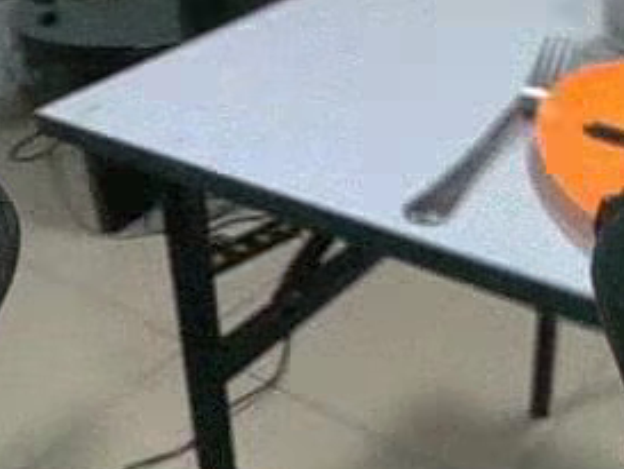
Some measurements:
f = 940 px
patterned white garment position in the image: can't see any patterned white garment
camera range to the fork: 48.1 cm
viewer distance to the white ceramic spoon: not found
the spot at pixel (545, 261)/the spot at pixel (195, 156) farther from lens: the spot at pixel (195, 156)
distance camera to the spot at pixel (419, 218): 42.7 cm
